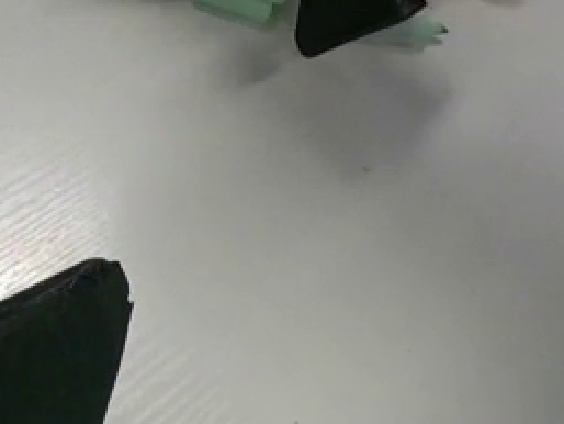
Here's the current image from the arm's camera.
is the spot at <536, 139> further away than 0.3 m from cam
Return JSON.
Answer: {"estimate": true}
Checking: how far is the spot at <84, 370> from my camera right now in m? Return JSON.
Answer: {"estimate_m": 0.141}
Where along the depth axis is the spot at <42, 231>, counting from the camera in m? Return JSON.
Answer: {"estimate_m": 0.336}
